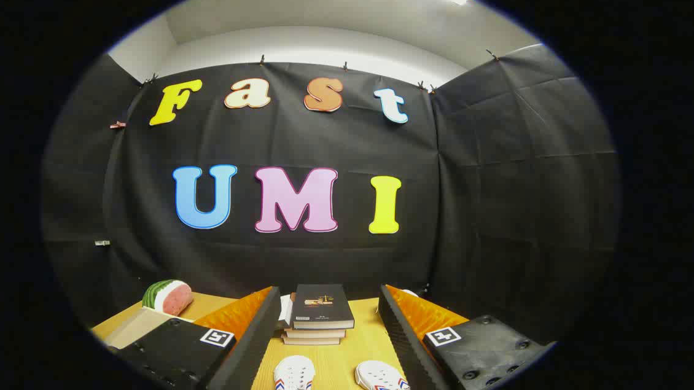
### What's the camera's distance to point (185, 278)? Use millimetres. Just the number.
649

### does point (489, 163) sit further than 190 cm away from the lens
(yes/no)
no

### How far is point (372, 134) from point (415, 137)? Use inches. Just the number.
10.5

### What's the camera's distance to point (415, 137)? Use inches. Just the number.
41.0

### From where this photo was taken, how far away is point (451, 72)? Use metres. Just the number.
1.216

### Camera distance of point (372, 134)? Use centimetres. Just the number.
96.3

